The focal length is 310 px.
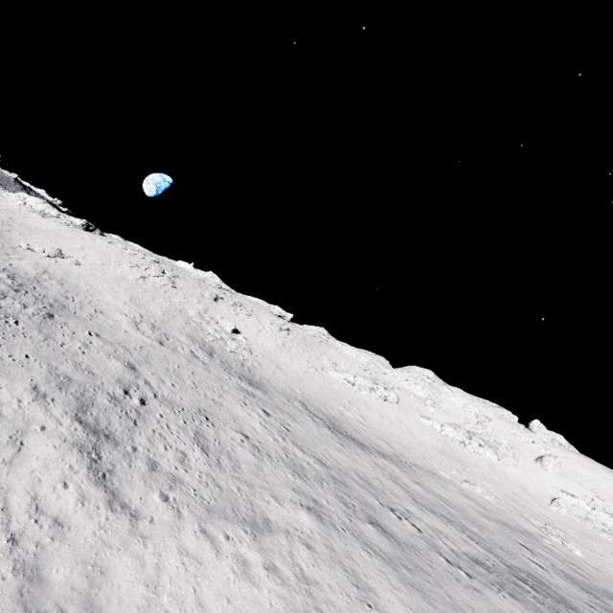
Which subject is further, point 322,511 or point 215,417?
point 215,417

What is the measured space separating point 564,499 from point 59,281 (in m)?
64.3

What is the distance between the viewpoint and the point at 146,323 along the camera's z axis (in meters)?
31.0

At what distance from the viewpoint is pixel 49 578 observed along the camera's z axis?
23.7ft

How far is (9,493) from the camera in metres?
8.51

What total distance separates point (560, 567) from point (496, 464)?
20.0 metres

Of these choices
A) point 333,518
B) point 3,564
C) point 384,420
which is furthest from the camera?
point 384,420

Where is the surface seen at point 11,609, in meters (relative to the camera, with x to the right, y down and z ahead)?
(-6.16, 6.32, 6.39)

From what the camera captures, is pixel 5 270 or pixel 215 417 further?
pixel 5 270

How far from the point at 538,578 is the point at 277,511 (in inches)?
741

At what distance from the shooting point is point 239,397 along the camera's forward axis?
2448 centimetres

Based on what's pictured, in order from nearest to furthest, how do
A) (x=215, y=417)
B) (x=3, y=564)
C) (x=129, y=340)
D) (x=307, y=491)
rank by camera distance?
1. (x=3, y=564)
2. (x=307, y=491)
3. (x=215, y=417)
4. (x=129, y=340)

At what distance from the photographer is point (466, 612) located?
12.4m

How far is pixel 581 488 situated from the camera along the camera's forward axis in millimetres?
43562

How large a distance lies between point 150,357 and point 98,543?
15.2 metres

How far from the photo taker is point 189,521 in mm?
10672

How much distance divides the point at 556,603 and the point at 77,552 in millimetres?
23468

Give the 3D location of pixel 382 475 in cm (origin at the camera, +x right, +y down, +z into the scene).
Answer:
(594, 1318, 2389)

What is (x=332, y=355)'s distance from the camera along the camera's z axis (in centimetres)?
5741

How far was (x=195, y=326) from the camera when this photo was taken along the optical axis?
3797cm

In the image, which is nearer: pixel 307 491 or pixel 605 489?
pixel 307 491

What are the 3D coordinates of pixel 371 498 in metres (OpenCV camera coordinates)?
(3.91, 11.60, 18.52)

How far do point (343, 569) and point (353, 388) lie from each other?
1463 inches
